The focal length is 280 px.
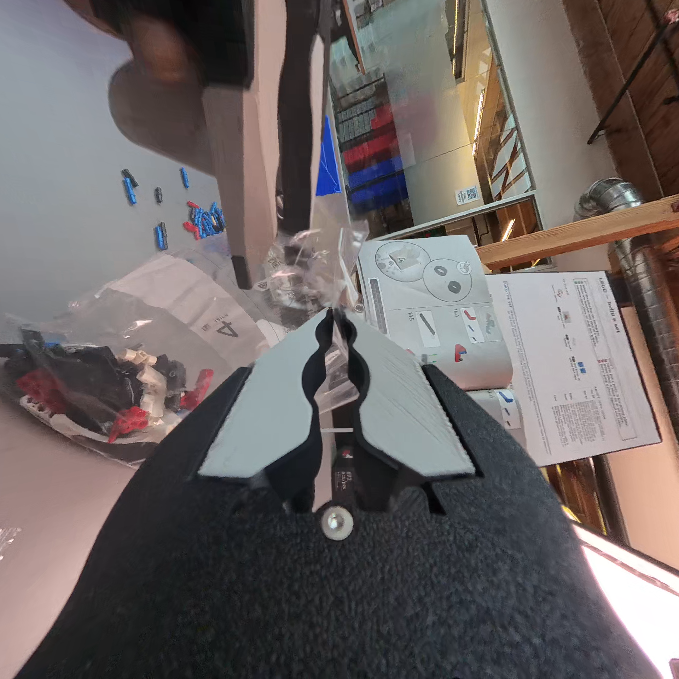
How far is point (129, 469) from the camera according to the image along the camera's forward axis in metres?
0.237

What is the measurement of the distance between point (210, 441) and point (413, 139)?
5.209 meters

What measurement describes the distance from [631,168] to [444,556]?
4.850m

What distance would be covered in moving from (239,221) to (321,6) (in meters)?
0.106

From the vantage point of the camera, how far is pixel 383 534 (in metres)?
0.050

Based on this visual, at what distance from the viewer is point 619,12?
10.311 feet

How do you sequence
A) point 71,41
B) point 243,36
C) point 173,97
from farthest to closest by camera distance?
point 71,41, point 173,97, point 243,36

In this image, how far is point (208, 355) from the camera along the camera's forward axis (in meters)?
0.188

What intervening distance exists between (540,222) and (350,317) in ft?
14.069

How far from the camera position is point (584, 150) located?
3.364 meters

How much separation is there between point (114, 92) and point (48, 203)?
193mm

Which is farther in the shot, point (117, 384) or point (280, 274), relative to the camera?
point (117, 384)

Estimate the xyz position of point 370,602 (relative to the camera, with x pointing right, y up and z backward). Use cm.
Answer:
(0.5, -3.9, -4.3)

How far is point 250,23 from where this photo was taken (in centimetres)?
7.5

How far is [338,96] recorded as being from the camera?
4836mm

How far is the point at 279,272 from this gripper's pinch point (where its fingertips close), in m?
0.041

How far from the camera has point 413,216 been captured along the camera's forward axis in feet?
13.676

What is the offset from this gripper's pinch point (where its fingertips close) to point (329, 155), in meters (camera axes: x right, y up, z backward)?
(-0.024, 0.446, -0.561)

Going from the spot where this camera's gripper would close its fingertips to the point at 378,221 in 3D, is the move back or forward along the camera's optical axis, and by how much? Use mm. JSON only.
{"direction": "forward", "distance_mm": 4714}

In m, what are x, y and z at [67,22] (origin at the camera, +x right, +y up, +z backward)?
(-0.246, 0.287, -0.257)

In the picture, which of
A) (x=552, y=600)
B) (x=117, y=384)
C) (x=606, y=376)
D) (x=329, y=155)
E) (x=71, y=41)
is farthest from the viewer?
(x=329, y=155)

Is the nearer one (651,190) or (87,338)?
(87,338)

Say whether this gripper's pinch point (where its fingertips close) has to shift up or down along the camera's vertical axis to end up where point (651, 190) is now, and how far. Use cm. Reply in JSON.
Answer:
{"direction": "up", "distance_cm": 155.6}

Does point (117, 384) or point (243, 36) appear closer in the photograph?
point (243, 36)

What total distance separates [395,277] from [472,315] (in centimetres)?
12.3

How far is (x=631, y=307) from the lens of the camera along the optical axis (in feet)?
8.934

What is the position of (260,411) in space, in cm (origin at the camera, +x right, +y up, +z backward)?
(-2.2, -2.0, -7.9)
